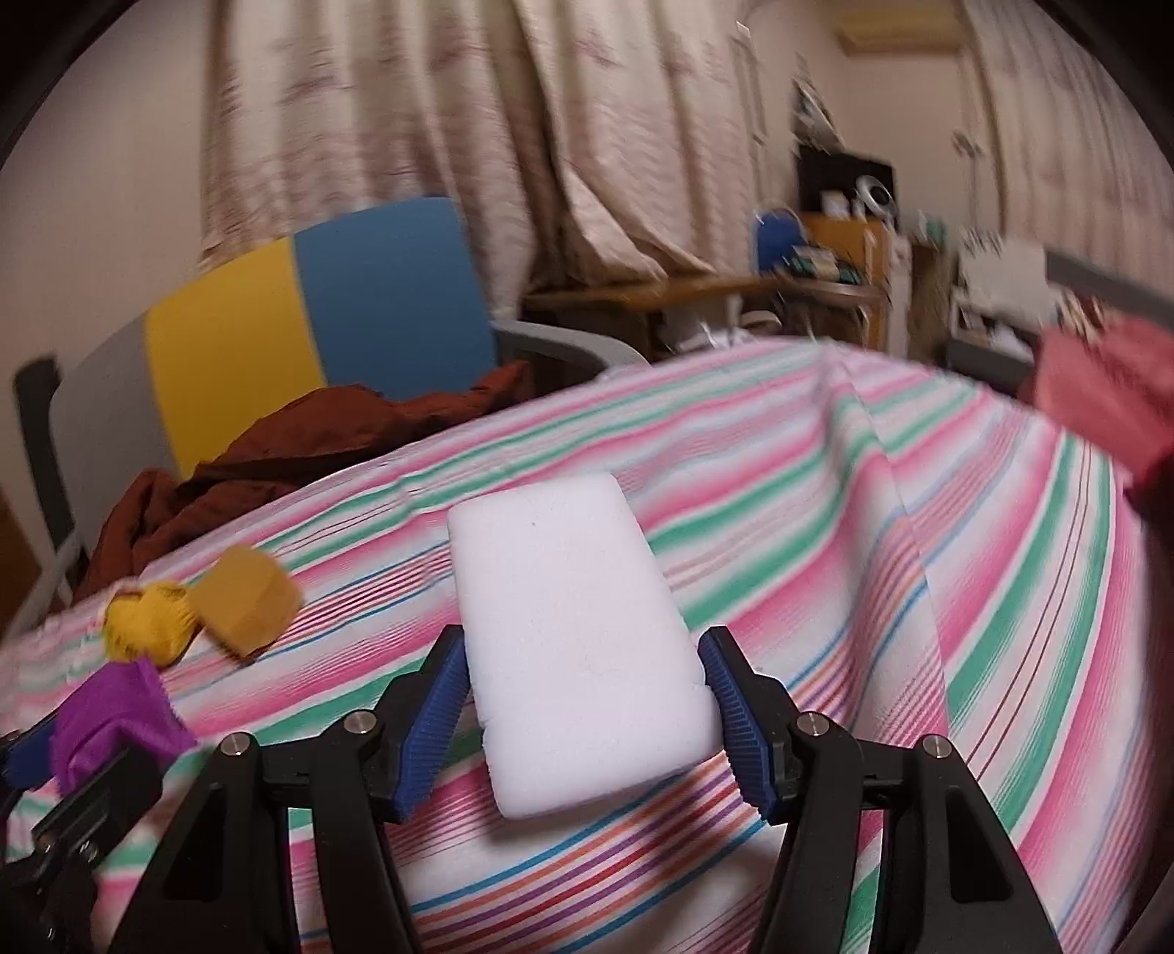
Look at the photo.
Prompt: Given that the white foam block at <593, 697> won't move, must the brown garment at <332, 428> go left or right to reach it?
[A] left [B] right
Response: [B] right

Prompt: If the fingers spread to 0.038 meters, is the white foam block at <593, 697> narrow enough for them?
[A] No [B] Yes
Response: [A] No

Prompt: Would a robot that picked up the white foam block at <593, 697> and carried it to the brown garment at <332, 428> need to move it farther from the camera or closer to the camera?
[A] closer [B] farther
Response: [B] farther

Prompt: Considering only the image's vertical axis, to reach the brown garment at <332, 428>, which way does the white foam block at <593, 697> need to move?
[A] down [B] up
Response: [B] up

